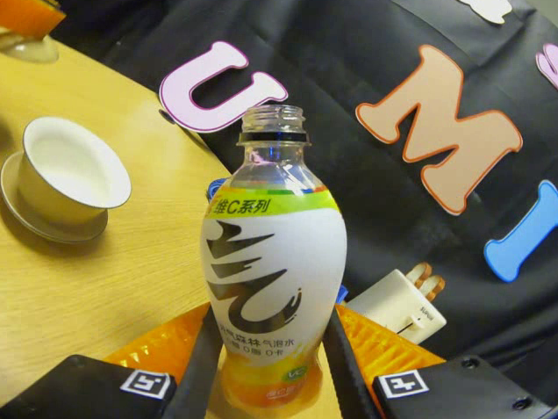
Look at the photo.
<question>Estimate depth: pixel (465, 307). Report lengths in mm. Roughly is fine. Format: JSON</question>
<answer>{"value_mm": 451}</answer>
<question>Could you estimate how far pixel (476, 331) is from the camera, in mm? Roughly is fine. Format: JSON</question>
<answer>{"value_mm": 440}</answer>
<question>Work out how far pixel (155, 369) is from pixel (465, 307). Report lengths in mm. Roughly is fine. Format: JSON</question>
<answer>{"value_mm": 593}</answer>
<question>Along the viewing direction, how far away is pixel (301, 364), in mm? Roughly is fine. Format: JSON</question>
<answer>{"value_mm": 97}</answer>
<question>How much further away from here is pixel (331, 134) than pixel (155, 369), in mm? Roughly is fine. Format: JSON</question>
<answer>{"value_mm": 430}</answer>
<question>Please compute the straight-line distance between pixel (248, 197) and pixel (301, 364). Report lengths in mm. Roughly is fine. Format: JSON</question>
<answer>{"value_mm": 79}</answer>
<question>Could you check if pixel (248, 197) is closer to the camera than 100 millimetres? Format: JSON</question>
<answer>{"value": true}</answer>
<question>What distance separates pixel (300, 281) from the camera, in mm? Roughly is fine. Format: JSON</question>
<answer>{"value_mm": 79}</answer>
